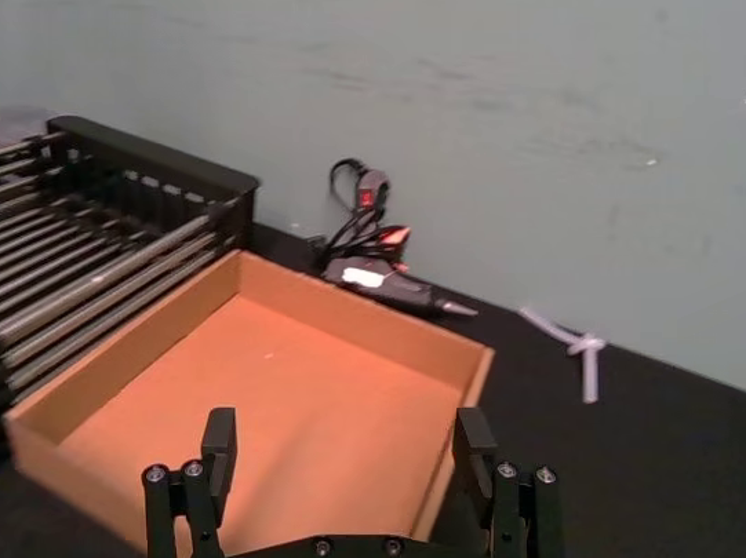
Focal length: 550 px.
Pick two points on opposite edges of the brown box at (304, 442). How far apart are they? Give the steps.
Actual size ≈ 20.2 cm
Opposite edges: (83, 358), (441, 495)
Size in pixels = √((441 − 83)² + (495 − 358)²) = 383 px
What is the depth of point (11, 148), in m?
0.44
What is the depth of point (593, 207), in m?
0.40
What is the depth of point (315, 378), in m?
0.36
